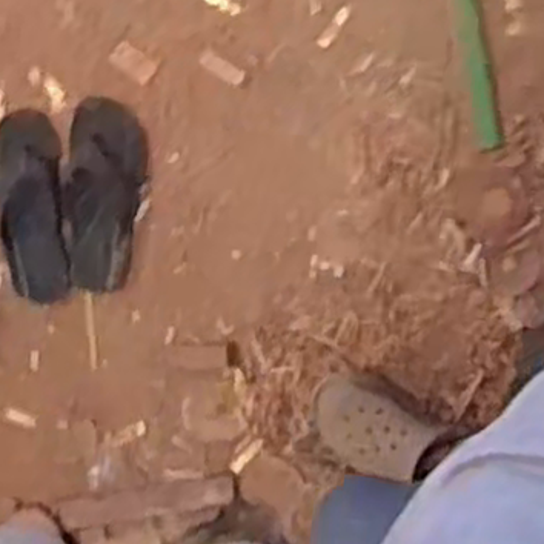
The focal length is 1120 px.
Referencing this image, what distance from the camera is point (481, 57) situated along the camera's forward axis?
1546 mm

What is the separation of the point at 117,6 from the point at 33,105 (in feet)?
0.62

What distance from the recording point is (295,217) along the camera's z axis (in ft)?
5.25

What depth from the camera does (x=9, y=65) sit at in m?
1.65

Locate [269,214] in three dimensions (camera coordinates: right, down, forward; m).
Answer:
(-0.003, -0.083, 1.604)

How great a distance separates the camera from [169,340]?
1.66 m

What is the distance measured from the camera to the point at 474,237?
61.21 inches

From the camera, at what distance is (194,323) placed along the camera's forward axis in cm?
163.6

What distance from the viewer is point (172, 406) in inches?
65.62

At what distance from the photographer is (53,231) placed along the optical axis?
5.398ft

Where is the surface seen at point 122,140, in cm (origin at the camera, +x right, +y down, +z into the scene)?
(-21.7, -19.1, 163.0)

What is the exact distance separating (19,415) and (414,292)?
2.012 feet

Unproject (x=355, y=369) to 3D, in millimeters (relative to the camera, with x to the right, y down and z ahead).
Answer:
(119, 137, 1603)

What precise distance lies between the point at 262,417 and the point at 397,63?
0.54 metres

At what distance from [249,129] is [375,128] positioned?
0.18 meters

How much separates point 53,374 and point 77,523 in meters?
0.22

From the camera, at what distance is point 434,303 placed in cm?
158.3

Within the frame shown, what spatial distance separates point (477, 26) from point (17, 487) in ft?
3.12
